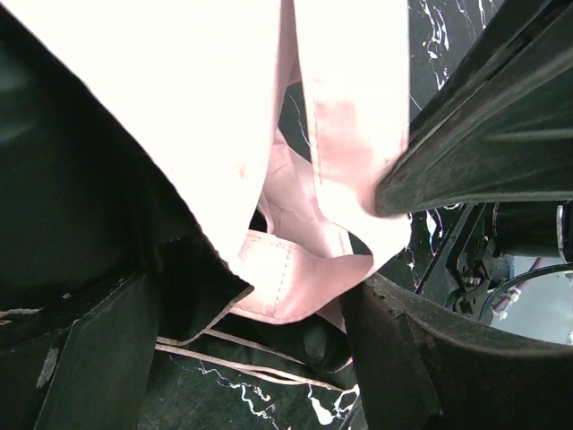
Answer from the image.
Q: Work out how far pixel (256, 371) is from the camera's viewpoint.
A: 0.182 m
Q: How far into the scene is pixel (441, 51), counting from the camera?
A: 0.352 m
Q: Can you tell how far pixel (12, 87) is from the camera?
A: 0.099 m
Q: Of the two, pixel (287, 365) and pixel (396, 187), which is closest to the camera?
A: pixel (396, 187)
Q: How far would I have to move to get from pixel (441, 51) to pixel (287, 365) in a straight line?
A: 0.306 m
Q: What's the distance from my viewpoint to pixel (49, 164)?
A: 0.113 m
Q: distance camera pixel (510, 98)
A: 0.107 m
